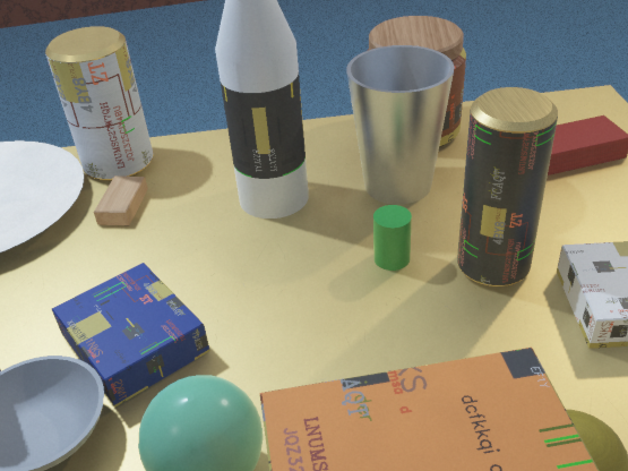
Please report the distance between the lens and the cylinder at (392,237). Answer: ~19.9 inches.
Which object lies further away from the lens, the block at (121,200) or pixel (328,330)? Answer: The block at (121,200).
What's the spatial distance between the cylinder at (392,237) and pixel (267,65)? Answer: ~6.0 inches.
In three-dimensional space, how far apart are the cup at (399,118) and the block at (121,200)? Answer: ~9.6 inches.
